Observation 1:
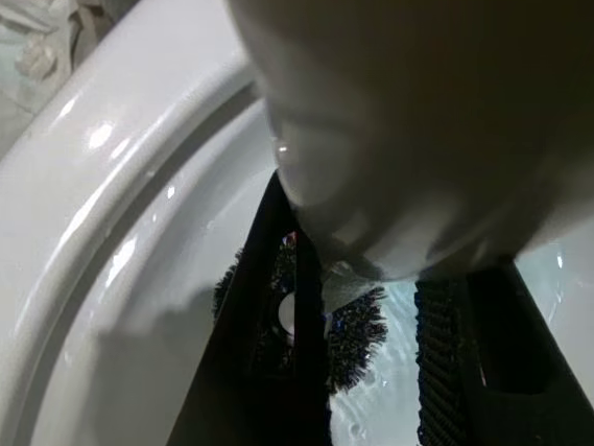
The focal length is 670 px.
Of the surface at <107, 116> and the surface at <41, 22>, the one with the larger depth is the surface at <41, 22>.
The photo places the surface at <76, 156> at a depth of 25.8 cm.
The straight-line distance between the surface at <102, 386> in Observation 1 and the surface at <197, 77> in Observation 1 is 15.6 cm.
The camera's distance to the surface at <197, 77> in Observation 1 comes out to 26.8 cm.
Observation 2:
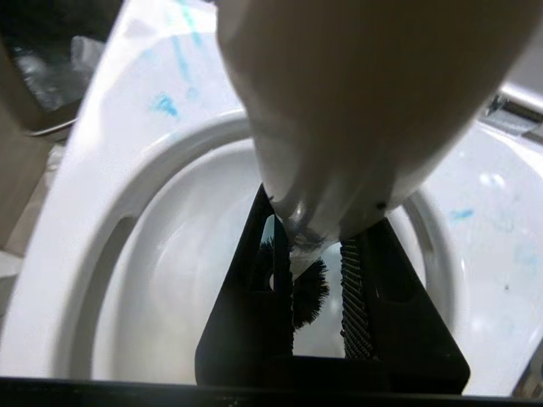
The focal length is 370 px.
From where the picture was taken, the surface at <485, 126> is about 27.1 cm away.
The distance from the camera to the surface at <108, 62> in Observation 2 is 29.1 cm.
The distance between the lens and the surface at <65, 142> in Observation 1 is 25.9 cm.
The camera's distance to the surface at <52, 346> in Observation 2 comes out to 28.3 cm.
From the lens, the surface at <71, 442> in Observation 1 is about 31.1 cm away.
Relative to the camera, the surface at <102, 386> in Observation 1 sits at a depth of 32.5 cm.
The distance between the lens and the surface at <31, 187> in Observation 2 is 73.6 cm.
